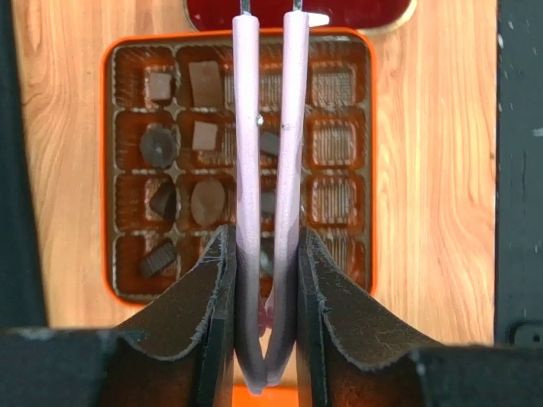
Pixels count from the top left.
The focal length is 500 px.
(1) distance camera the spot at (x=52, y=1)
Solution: about 38.9 cm
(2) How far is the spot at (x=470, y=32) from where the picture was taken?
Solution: about 35.5 cm
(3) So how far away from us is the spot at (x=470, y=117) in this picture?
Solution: about 36.0 cm
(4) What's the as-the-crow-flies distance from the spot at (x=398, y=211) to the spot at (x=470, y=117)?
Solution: about 8.7 cm
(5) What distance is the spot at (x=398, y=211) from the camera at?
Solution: about 37.0 cm
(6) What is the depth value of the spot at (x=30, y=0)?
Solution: about 39.1 cm
